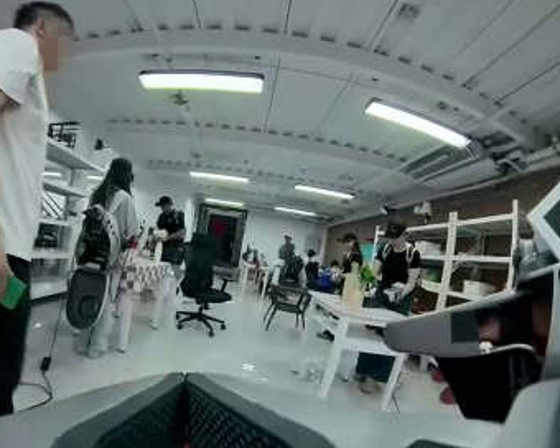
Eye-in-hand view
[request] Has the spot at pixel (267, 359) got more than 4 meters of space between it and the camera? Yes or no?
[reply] no
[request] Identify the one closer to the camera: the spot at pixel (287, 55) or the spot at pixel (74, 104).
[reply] the spot at pixel (287, 55)
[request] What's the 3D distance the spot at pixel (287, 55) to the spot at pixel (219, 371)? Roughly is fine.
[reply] approx. 2.6 meters
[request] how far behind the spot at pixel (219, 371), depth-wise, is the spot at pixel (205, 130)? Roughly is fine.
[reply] approx. 1.8 meters
